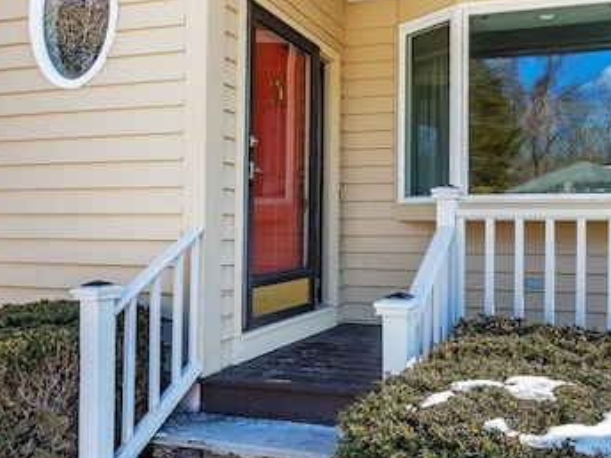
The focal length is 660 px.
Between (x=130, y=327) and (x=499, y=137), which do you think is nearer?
(x=130, y=327)

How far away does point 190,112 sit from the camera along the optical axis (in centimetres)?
337

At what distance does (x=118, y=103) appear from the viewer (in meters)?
3.60

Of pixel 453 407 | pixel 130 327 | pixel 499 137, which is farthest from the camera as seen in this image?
pixel 499 137

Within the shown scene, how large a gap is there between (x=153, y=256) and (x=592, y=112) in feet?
9.19

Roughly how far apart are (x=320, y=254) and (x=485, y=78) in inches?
66.7

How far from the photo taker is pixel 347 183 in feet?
16.4

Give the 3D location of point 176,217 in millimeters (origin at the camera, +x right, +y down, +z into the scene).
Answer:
(-656, -62, 3437)

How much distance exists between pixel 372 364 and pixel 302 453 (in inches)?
35.9

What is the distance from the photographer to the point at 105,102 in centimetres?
364

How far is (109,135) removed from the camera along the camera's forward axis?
364 centimetres

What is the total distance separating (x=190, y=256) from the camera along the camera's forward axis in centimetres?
332

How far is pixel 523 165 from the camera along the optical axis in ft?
13.9

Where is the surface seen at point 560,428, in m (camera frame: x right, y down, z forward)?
(0.72, 0.57, 1.85)

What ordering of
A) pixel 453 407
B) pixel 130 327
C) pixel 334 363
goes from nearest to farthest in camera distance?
pixel 453 407, pixel 130 327, pixel 334 363

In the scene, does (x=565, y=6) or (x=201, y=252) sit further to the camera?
(x=565, y=6)

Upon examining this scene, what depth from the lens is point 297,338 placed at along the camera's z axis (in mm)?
4303

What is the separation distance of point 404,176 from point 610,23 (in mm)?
1672

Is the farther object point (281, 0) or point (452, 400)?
point (281, 0)

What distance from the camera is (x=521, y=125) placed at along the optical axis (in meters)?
4.23

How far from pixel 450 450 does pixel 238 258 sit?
2.02 meters

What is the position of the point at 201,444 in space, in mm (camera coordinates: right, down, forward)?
(-451, 946, 2965)

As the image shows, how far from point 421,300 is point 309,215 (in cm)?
199
